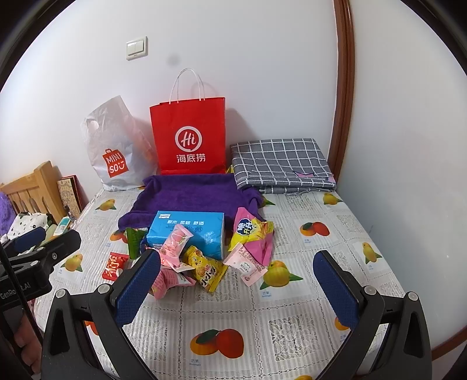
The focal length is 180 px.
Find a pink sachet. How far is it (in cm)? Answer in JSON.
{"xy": [240, 259], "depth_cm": 32.5}
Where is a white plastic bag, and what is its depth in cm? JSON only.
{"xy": [122, 157], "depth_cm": 49.3}
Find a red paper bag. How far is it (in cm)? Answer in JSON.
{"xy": [188, 129], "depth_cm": 50.0}
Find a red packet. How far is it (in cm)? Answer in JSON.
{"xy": [114, 268], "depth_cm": 28.7}
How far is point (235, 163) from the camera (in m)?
0.576
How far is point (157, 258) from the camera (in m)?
0.100
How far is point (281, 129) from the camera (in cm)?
65.3
